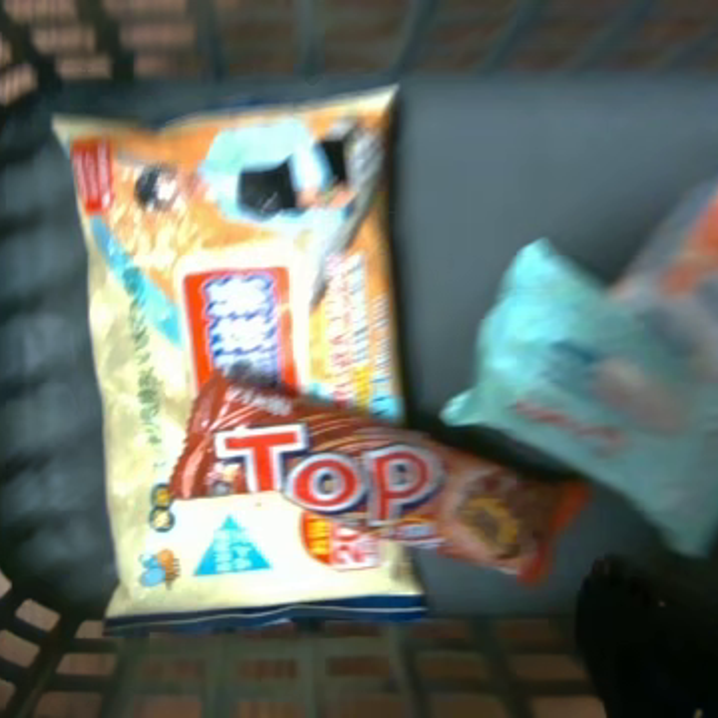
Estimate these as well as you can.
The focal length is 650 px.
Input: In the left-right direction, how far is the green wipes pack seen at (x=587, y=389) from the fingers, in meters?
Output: Just about 0.13 m to the right.
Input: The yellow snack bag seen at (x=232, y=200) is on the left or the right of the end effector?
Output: The answer is left.
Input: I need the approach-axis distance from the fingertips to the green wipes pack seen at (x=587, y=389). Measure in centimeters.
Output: Close to 16 cm.
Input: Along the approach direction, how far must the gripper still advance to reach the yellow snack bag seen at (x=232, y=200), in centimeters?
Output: 18 cm ahead.
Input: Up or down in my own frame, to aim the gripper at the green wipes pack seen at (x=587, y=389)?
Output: It's down.
